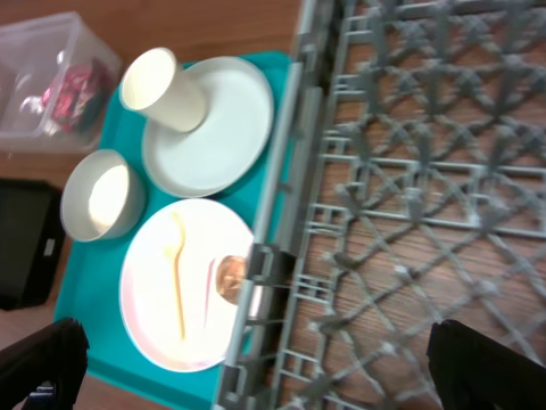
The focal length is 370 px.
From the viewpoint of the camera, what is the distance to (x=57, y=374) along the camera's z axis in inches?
3.18

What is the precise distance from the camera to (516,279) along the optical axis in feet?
0.980

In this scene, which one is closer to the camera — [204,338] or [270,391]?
[270,391]

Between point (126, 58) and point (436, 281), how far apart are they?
54.5cm

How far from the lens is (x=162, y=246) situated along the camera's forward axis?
443 mm

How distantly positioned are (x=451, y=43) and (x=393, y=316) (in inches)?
10.42

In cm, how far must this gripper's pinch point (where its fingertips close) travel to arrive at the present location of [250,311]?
21.3

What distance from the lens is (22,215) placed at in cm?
58.2

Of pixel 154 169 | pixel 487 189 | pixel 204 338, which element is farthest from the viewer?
pixel 154 169

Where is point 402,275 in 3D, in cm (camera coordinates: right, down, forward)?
(11.3, 6.1, 33.0)

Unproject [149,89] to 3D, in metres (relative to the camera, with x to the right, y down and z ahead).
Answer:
(-0.142, -0.133, 0.417)

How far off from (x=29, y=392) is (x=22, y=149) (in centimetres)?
66.7

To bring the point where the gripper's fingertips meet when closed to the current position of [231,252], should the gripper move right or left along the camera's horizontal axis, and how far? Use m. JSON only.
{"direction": "left", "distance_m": 0.042}

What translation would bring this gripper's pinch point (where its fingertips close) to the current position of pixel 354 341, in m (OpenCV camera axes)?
(0.077, 0.087, 0.238)

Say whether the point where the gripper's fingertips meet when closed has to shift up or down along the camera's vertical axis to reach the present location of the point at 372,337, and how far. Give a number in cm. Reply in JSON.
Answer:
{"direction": "down", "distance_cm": 8.2}

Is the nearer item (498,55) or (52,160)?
(498,55)

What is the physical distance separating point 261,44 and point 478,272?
1.183 feet

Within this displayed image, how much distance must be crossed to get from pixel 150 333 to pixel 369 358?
0.247 metres

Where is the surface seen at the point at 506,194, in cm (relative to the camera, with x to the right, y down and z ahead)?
(19.4, -0.9, 31.4)

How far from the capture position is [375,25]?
344 millimetres

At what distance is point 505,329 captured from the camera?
293mm

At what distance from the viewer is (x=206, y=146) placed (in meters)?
0.461

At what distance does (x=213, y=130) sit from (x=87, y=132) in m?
0.225

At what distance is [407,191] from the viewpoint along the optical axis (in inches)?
13.20

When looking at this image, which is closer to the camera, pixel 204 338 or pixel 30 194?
pixel 204 338

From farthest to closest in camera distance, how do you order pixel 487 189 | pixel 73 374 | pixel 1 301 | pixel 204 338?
pixel 1 301
pixel 204 338
pixel 487 189
pixel 73 374

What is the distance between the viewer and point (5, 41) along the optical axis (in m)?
0.592
